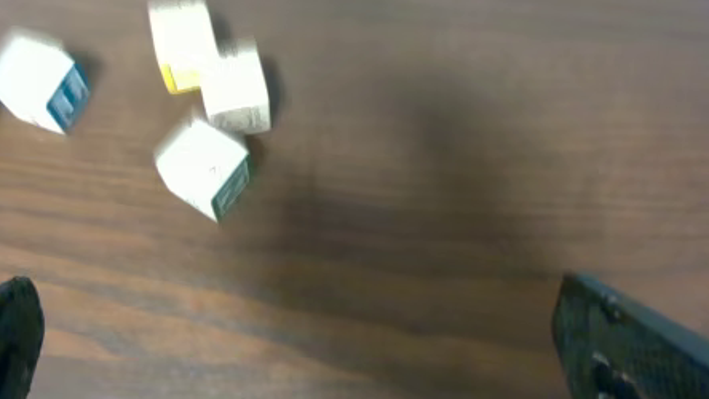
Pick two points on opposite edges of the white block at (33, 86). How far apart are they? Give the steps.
True size ≈ 4.0 cm
Edge pixels: (15, 113), (62, 47)
Size in pixels = √((62 − 15)² + (113 − 47)²) = 81 px
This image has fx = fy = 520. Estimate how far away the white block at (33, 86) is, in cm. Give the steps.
Depth = focal length × true size / size in pixels = 520 × 4.0 / 81 = 25.7 cm
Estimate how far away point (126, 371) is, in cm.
21.7
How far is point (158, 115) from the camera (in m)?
0.275
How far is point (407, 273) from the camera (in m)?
0.237
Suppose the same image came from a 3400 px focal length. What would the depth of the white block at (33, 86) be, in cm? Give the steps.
Depth = focal length × true size / size in pixels = 3400 × 4.0 / 81 = 167.9 cm
